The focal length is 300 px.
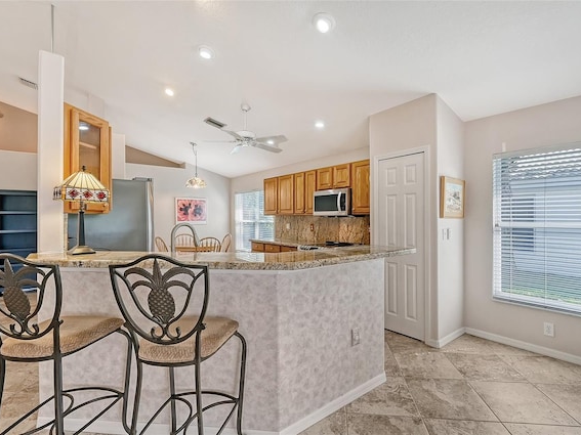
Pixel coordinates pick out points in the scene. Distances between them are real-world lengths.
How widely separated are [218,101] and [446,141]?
267cm

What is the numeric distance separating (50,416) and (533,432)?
295 cm

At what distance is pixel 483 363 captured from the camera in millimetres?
2750

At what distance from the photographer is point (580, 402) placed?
2.16 metres

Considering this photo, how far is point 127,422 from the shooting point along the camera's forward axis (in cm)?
183

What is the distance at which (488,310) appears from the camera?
10.9ft

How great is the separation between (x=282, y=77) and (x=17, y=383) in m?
3.47

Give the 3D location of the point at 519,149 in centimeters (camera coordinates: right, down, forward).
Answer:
(229, -68, 307)

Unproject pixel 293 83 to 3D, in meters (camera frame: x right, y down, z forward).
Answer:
(0.03, -1.38, 3.12)

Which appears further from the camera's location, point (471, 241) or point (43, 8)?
point (471, 241)

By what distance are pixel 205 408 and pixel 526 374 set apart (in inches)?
103

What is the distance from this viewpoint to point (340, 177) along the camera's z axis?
439 centimetres

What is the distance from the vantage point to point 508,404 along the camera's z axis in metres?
2.14

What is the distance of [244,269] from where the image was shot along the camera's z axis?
1.67m

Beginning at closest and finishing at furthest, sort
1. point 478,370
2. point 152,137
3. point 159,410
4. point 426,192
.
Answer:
1. point 159,410
2. point 478,370
3. point 426,192
4. point 152,137

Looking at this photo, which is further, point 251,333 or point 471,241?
point 471,241

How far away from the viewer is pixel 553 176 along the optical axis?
112 inches

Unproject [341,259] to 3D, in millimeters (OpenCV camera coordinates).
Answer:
(291, 239, 1741)

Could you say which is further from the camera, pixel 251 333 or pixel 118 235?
pixel 118 235

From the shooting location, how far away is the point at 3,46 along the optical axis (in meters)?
3.23

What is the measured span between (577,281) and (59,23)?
17.3 ft

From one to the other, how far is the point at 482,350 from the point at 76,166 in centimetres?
410

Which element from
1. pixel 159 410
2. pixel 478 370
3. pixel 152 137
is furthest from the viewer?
pixel 152 137
